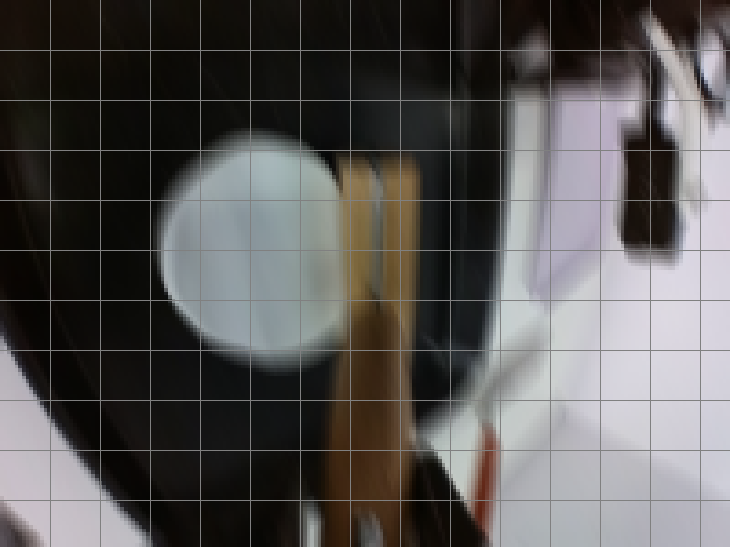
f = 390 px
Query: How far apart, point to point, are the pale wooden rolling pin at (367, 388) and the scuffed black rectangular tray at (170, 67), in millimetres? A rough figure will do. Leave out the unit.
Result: 116
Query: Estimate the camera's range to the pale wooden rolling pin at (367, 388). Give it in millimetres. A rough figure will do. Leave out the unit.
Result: 102
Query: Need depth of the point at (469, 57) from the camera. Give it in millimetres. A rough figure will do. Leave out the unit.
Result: 188
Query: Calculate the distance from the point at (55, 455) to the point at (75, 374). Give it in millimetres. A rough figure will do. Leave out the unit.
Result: 46
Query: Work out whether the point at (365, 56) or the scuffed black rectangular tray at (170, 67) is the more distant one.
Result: point at (365, 56)
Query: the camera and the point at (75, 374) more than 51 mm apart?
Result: Yes
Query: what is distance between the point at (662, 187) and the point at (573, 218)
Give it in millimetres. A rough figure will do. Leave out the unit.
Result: 273
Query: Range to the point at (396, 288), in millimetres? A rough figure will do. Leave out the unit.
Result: 158
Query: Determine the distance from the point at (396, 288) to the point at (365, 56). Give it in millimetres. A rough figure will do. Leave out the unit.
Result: 100
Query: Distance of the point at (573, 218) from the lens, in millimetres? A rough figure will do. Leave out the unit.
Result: 365
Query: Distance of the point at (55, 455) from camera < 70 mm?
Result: No
